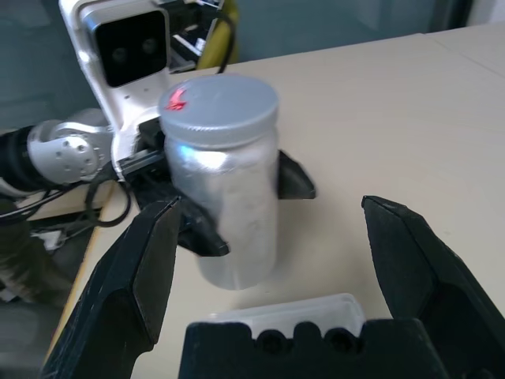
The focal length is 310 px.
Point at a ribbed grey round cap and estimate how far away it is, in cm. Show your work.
Location: (190, 112)
Edge pixels: (159, 110), (277, 110)
Span in pixels = 277 - 159 = 118 px
Physical span ≈ 5.2 cm
Distance from the camera = focal length · physical span / span in pixels = 310 · 5.2 / 118 = 13.7 cm
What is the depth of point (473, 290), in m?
0.072
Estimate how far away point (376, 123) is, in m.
0.425
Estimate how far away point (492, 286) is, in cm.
22.9
